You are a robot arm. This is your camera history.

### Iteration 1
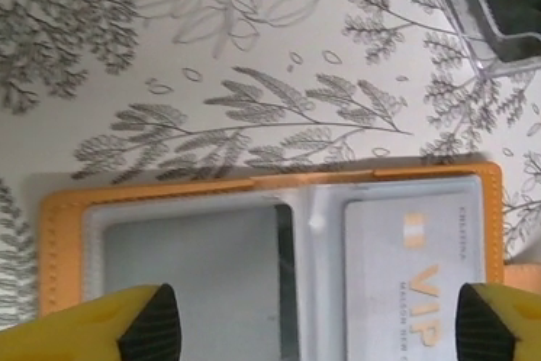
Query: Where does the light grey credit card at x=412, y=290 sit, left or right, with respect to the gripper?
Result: The answer is right.
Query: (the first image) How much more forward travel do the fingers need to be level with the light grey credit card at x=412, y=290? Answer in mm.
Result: Approximately 71 mm.

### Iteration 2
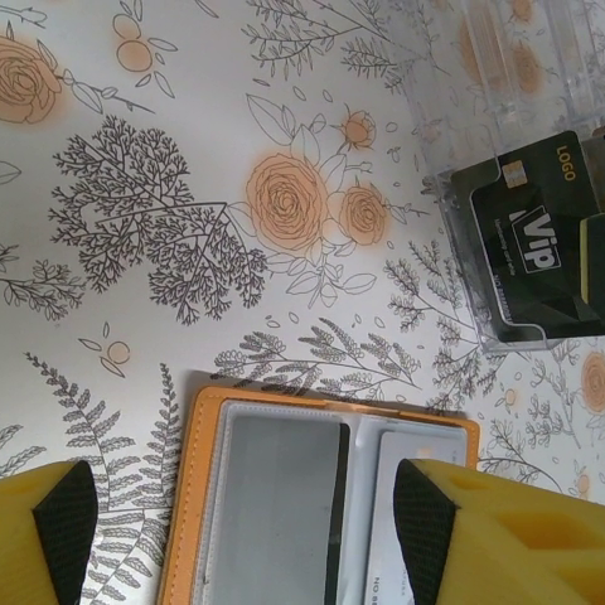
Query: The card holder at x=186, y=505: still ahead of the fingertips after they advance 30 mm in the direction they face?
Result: yes
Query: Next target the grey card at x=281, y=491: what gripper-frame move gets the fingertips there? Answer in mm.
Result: Move 15 mm to the right, 67 mm down and 60 mm forward.

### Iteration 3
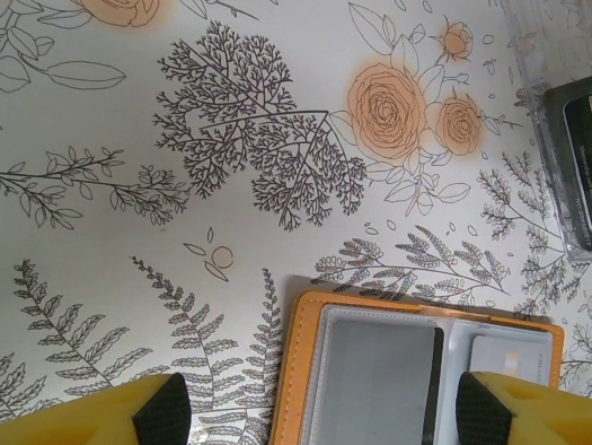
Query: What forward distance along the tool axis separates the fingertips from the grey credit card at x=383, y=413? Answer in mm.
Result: I'd say 49 mm.
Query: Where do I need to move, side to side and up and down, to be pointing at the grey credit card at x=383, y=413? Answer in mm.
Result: 24 mm to the right and 62 mm down should do it.
